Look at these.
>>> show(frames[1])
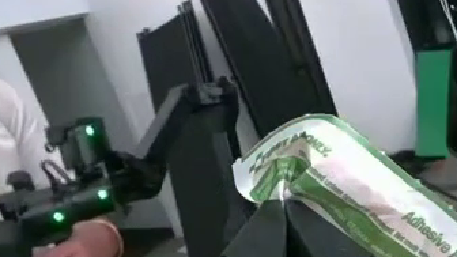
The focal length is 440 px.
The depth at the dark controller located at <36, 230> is twenty inches.
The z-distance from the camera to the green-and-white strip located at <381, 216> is four inches.
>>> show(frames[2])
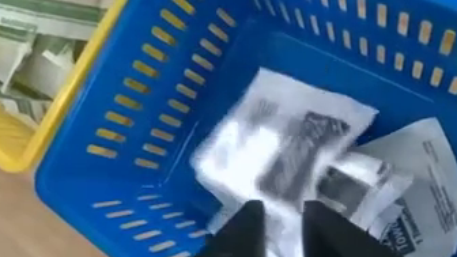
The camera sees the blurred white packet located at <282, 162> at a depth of six inches.
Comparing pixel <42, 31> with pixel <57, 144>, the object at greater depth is pixel <42, 31>.
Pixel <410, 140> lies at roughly six inches from the camera.
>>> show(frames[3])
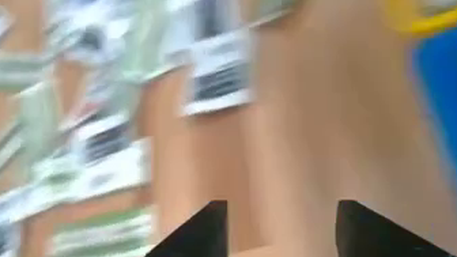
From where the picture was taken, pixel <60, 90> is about fourteen inches away.
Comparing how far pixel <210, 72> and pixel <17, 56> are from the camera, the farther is pixel <17, 56>.
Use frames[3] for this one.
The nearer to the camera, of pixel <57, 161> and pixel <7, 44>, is pixel <57, 161>.
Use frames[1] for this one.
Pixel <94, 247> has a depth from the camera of twenty-four inches.
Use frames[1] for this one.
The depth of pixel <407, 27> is one hundred thirty-five inches.
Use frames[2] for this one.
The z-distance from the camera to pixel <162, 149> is seven inches.
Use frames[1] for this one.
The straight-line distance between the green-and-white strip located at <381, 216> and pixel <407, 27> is one hundred forty-five inches.
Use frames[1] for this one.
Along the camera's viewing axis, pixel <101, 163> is twenty-two inches out.
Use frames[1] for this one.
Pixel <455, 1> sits one hundred twenty-eight inches from the camera.
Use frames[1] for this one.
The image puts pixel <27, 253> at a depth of twenty inches.
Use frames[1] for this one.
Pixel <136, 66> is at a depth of one hundred thirty-six inches.
